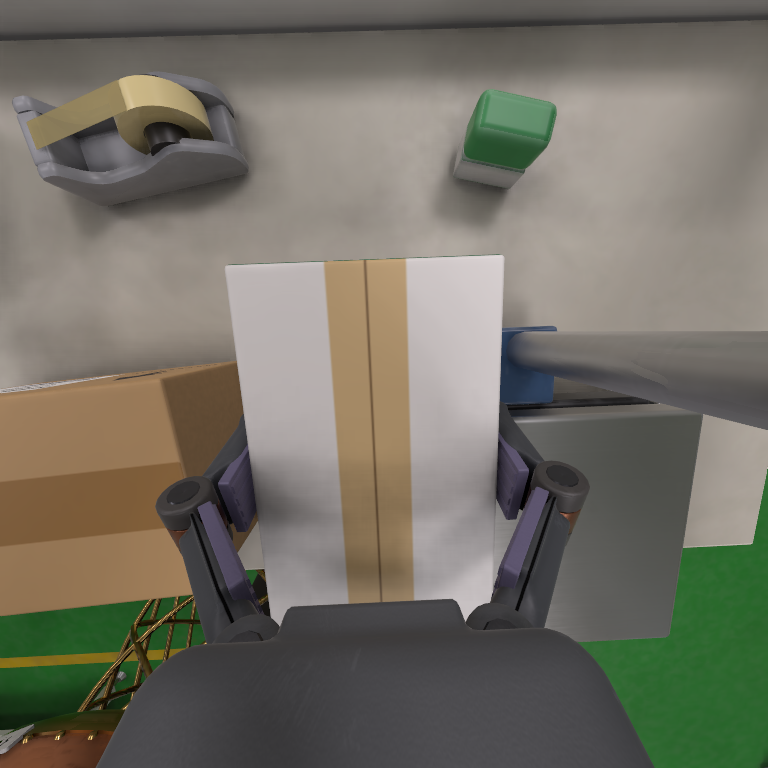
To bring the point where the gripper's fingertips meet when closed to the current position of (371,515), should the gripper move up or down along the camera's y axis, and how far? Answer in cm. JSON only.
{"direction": "down", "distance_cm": 2.7}

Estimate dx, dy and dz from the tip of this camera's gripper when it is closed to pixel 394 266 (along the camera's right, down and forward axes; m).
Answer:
(0.007, -0.057, -0.042)

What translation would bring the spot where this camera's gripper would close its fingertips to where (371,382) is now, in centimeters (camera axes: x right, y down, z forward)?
(0.0, -2.1, -3.6)

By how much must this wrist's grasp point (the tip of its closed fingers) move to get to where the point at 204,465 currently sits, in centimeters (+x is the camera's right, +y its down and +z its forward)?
(-13.0, 4.0, 8.7)

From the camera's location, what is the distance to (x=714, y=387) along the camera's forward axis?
99 mm

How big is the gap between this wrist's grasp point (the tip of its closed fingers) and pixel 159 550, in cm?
19.6

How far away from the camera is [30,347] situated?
308mm

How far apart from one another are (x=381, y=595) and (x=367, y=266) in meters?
0.121

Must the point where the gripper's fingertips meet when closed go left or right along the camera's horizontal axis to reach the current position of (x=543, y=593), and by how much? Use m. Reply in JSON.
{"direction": "right", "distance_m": 0.041}

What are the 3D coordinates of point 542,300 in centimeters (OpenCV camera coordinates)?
(16.6, -8.8, 31.0)

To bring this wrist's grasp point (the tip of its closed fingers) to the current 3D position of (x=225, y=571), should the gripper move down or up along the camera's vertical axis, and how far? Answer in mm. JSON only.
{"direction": "down", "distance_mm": 23}

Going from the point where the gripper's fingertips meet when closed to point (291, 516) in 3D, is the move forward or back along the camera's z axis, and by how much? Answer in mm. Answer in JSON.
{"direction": "back", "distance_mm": 27}

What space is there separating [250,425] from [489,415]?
82 millimetres

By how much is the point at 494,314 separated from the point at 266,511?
0.344 feet

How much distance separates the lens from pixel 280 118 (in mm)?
277

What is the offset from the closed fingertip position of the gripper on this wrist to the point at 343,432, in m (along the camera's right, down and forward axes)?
(-0.010, -0.004, -0.032)

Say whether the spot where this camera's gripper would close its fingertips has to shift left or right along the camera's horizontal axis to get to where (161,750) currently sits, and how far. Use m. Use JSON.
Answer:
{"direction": "left", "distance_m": 0.023}

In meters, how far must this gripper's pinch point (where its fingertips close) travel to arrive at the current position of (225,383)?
0.190

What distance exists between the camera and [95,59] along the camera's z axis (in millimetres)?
266

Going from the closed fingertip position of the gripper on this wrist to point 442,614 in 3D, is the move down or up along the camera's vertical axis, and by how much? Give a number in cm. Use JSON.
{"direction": "down", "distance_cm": 2.0}
